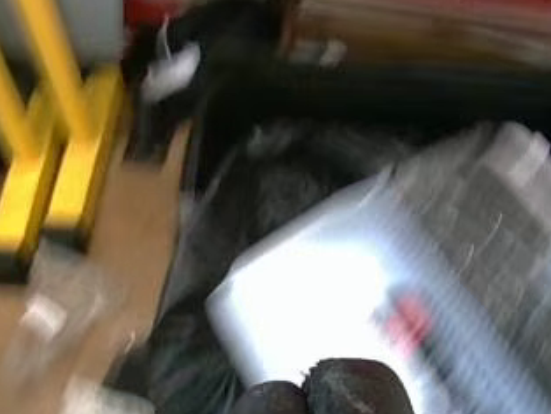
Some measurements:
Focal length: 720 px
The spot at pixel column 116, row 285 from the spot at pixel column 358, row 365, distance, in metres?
0.878 metres

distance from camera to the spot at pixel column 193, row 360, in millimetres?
641 millimetres

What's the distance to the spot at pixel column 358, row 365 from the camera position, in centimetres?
8.7 centimetres

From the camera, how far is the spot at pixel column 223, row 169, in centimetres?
72.6 centimetres

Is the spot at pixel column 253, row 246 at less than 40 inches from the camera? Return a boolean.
True

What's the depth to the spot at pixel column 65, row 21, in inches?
35.1 inches

